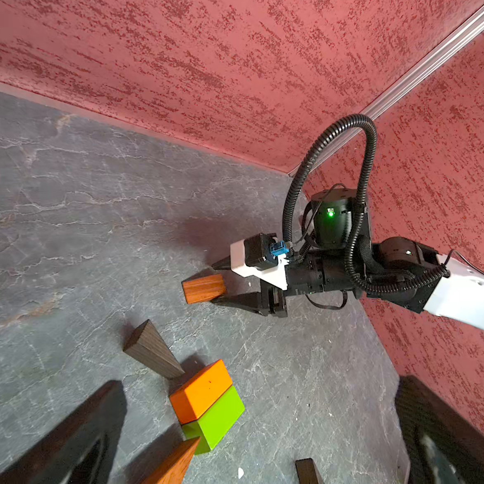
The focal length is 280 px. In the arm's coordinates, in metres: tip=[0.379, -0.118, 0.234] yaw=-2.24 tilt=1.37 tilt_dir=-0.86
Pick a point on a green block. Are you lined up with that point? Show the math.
Green block: at (210, 427)
Going straight down, the gripper lands at: (50, 480)
Offset right in the picture ≈ 0.118 m
Offset up in the picture ≈ 0.046 m
Picture right, in the arm's axes = (cos(yaw), sin(yaw)) = (cos(-2.24), sin(-2.24)) = (-0.620, -0.784)
Picture up, in the arm's axes = (-sin(yaw), cos(yaw)) = (0.784, -0.620)
Move = offset right × picture right + offset up × picture up = 0.118 × (-0.620, -0.784) + 0.046 × (0.784, -0.620) = (-0.037, -0.121) m
Goal = tip + move = (0.379, -0.118) + (-0.037, -0.121) = (0.342, -0.239) m
Length of the move = √((-0.037)² + (-0.121)²) = 0.127 m
Lined up (within 0.02 m)? 0.127 ≥ 0.02, so no
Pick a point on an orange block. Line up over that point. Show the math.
Orange block: at (204, 388)
Going straight down, the gripper lands at: (50, 480)
Offset right in the picture ≈ 0.104 m
Offset up in the picture ≈ 0.078 m
Picture right, in the arm's axes = (cos(yaw), sin(yaw)) = (cos(-2.24), sin(-2.24)) = (-0.620, -0.784)
Picture up, in the arm's axes = (-sin(yaw), cos(yaw)) = (0.784, -0.620)
Move = offset right × picture right + offset up × picture up = 0.104 × (-0.620, -0.784) + 0.078 × (0.784, -0.620) = (-0.003, -0.130) m
Goal = tip + move = (0.379, -0.118) + (-0.003, -0.130) = (0.376, -0.248) m
Length of the move = √((-0.003)² + (-0.130)²) = 0.130 m
Already lined up (within 0.02 m)? 0.130 ≥ 0.02, so no
